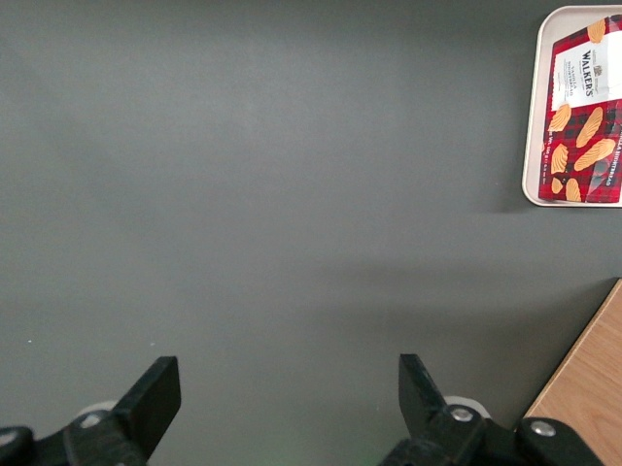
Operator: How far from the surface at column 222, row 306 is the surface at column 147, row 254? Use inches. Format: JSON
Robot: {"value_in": 5.6}
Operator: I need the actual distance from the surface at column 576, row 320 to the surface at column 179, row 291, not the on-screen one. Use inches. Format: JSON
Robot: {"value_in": 24.7}
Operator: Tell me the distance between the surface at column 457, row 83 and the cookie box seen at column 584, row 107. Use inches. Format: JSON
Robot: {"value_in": 6.2}
